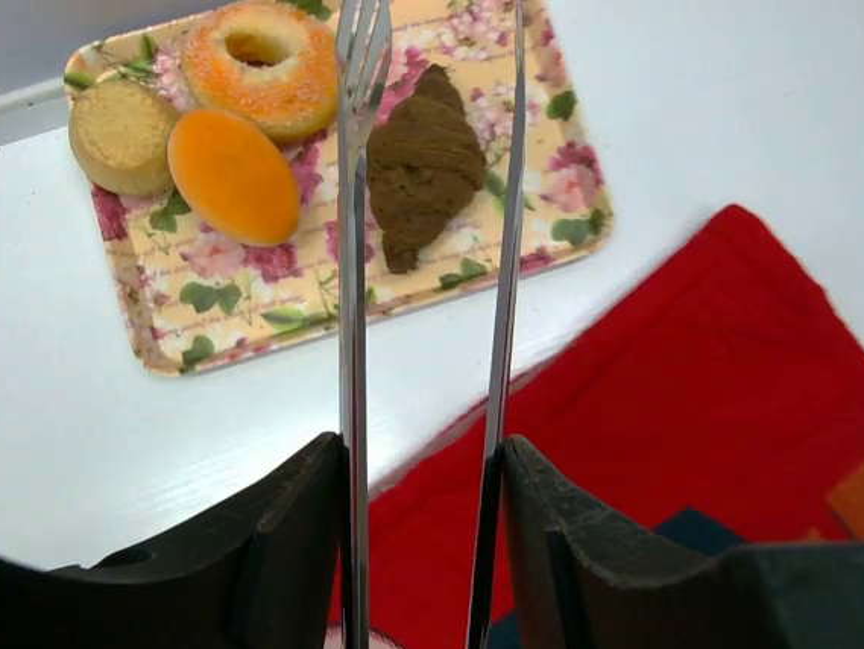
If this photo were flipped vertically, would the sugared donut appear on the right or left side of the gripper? Left
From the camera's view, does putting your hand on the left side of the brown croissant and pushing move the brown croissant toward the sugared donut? No
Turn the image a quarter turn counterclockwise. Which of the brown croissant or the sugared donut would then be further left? The sugared donut
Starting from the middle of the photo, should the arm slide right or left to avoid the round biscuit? Right
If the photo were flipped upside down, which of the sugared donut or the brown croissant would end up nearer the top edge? The brown croissant
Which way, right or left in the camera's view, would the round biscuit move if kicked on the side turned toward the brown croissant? Left
